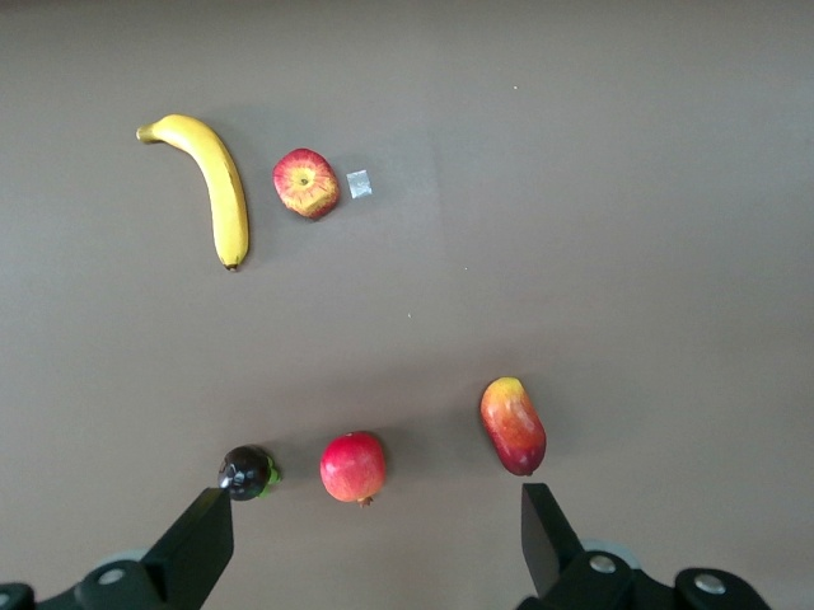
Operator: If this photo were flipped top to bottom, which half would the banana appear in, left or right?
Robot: Left
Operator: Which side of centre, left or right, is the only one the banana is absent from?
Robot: Right
